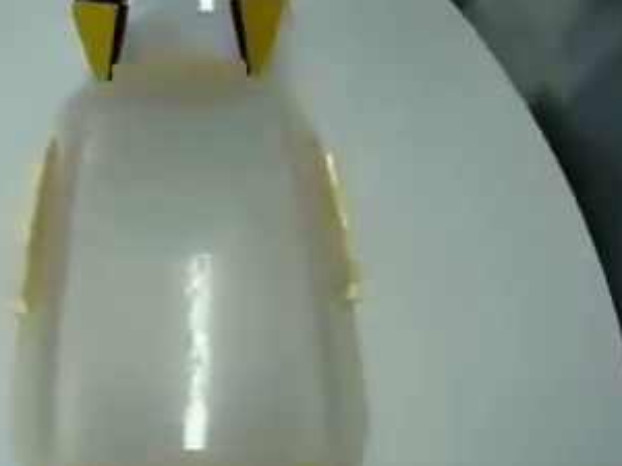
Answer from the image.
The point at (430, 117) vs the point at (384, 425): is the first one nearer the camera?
no
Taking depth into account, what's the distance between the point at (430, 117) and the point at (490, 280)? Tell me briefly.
The straight-line distance between the point at (430, 117) and the point at (490, 280) is 95 millimetres.
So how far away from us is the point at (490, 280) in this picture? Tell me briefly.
The distance from the camera to the point at (490, 280) is 180 millimetres.
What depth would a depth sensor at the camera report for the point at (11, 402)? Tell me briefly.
The distance from the camera to the point at (11, 402) is 111 millimetres.
